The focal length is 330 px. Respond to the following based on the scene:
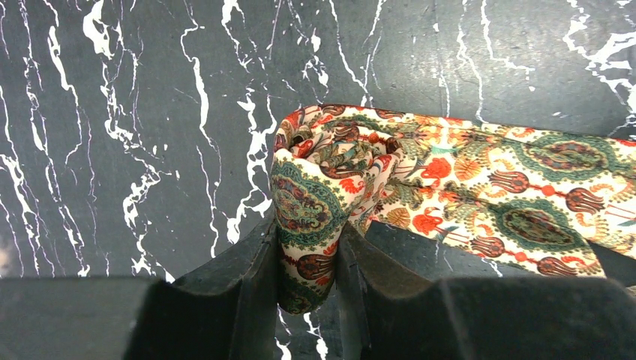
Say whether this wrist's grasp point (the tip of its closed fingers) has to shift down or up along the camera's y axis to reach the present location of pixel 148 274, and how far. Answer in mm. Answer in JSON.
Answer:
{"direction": "down", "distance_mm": 65}

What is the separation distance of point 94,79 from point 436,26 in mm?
265

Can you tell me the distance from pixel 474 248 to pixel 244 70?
183 mm

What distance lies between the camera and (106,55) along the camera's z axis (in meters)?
0.258

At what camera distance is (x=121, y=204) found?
0.285 meters

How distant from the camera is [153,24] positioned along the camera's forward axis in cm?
23.7

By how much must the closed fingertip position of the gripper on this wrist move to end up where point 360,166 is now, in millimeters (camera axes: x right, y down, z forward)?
(20, -24, -29)

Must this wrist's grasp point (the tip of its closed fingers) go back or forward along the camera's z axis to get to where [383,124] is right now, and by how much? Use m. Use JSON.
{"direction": "forward", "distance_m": 0.033}

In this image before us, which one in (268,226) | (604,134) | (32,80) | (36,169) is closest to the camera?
(268,226)

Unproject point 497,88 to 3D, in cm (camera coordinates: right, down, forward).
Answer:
(9.9, -5.0, 17.1)

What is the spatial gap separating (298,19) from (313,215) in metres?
0.144

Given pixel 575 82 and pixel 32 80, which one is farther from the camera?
pixel 32 80

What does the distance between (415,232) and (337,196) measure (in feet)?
0.367

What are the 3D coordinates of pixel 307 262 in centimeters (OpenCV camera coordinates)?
(-0.2, 2.9, 11.8)

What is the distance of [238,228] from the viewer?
0.812 feet

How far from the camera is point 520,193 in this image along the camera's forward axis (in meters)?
0.166

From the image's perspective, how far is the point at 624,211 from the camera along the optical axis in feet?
0.505

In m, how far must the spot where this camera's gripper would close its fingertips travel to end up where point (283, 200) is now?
0.041

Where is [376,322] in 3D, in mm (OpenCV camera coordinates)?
(10, 21, 49)

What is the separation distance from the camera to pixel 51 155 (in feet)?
1.002

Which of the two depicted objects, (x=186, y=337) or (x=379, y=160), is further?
(x=379, y=160)

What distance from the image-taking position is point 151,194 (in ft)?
0.888

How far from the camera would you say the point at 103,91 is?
266 mm

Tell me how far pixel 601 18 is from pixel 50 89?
396mm

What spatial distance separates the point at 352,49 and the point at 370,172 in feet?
0.351

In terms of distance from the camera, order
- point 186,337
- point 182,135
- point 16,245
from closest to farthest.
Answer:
point 186,337, point 182,135, point 16,245

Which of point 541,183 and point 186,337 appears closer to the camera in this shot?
point 186,337
